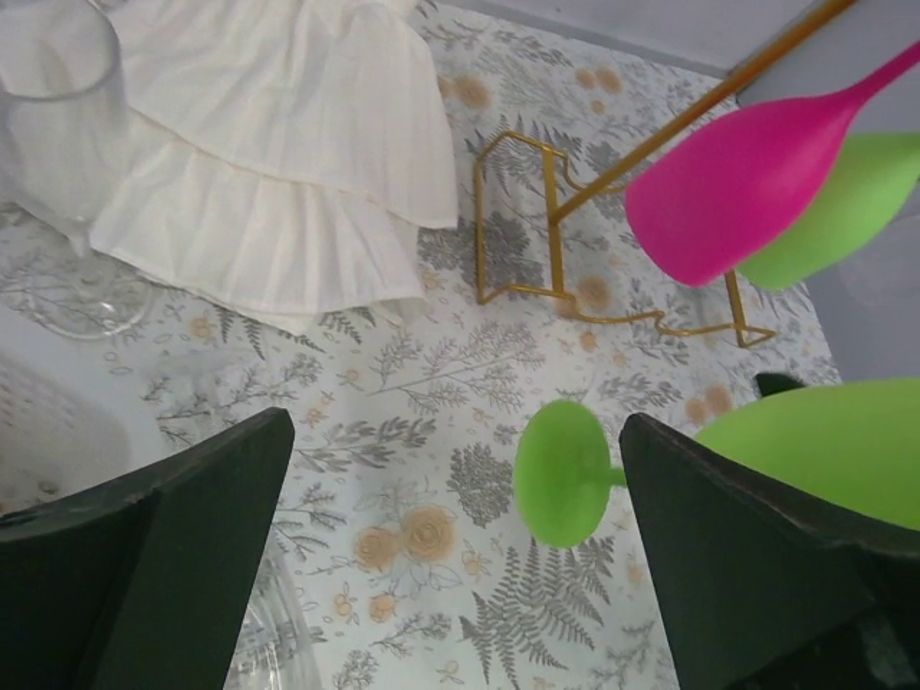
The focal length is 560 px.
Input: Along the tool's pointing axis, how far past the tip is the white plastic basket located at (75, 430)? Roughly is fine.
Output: approximately 6 cm
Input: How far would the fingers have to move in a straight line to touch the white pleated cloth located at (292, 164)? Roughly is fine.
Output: approximately 31 cm
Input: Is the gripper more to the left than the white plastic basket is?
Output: nope
